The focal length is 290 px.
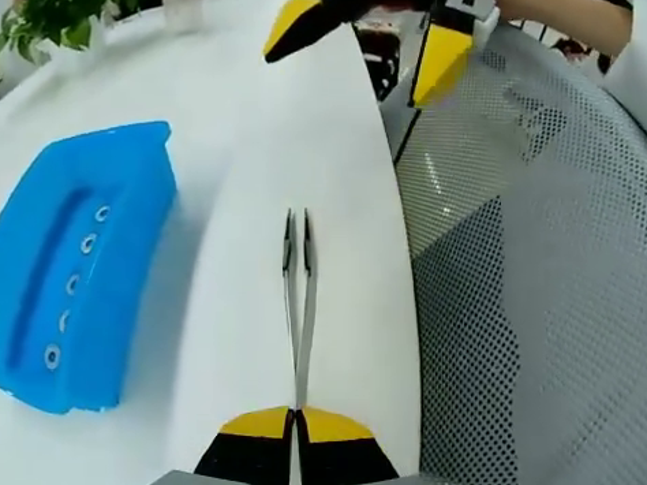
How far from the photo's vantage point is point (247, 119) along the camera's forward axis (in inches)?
9.57

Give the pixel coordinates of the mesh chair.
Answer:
(542,254)

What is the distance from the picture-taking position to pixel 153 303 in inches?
5.34

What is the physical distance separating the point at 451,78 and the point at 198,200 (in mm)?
166

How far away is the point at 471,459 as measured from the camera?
3.82 inches

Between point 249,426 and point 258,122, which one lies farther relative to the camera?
point 258,122

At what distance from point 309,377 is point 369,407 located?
33mm

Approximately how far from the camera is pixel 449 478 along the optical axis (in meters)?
0.10

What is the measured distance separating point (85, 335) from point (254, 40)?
52.2cm

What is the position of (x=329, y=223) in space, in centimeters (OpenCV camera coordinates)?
(0.4, -1.2, 18.1)

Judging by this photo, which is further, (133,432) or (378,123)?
(378,123)

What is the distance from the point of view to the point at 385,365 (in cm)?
13.4

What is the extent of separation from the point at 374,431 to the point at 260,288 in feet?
0.31

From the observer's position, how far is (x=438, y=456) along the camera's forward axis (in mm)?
110

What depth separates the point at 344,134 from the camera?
0.24 meters

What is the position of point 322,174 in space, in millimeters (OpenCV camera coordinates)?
(0, -50, 208)

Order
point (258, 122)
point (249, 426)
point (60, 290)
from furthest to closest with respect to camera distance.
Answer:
1. point (258, 122)
2. point (60, 290)
3. point (249, 426)

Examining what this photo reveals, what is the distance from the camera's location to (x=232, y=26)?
49.0 cm
